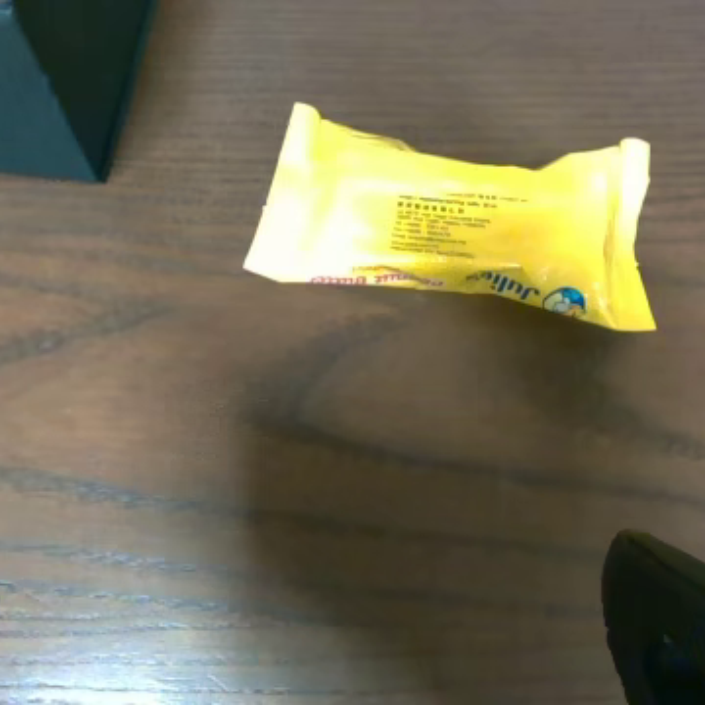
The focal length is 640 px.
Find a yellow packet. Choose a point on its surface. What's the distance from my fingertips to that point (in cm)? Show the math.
Where the fingertips would meet: pixel (282, 583), depth: about 9.5 cm
Yellow packet: pixel (388, 216), depth: about 20.3 cm
Ahead = object depth - fingertip depth = 20.3 - 9.5 = 10.8 cm
Right of the fingertips: about 3.4 cm
Down from the fingertips: about -7.7 cm
Total distance = sqrt(ahead^2 + right^2 + down^2) = sqrt(10.8^2 + 3.4^2 + (-7.7)^2) = 13.7 cm
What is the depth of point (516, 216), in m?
0.196
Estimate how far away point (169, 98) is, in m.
0.247
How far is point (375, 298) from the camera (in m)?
0.217
